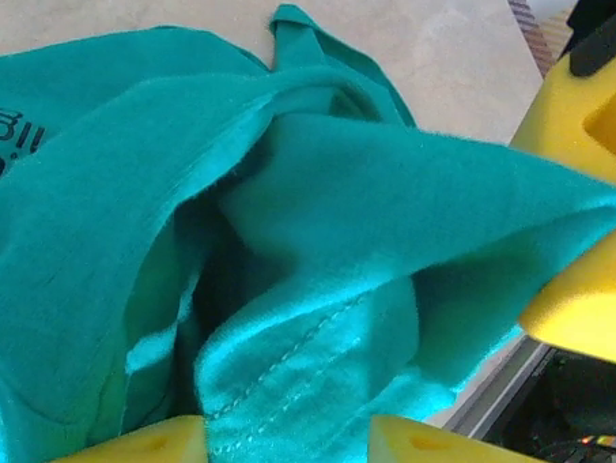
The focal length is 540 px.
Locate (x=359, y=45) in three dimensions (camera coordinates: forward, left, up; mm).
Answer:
(429, -41, 148)

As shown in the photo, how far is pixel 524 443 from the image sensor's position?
42.6 centimetres

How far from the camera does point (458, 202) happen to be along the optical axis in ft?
0.25

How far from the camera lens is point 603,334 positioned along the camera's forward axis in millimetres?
86

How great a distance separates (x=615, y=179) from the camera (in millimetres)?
81

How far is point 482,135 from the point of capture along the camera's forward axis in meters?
0.50

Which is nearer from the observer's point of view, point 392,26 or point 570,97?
point 570,97

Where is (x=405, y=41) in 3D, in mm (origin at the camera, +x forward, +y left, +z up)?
(469, -85, 164)

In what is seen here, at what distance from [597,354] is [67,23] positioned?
29.7 centimetres

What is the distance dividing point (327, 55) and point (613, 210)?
1.056 feet

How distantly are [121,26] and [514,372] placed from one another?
1.273 feet

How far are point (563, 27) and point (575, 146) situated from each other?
0.66 meters

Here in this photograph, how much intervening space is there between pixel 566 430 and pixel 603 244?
43.0cm

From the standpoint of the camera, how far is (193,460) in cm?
7.4

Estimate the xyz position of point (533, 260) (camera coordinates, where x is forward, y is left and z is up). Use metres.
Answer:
(0.081, -0.033, -0.004)

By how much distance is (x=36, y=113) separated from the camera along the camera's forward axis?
0.23m

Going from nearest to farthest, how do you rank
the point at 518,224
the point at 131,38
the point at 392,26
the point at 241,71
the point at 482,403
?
the point at 518,224
the point at 131,38
the point at 241,71
the point at 482,403
the point at 392,26

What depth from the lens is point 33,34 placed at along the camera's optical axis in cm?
27.3

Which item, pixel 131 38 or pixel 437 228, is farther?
pixel 131 38

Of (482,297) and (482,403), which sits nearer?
(482,297)

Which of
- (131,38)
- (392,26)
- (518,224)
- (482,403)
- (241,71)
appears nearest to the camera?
(518,224)

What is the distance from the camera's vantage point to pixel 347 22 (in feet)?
1.40

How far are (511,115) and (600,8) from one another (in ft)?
1.44
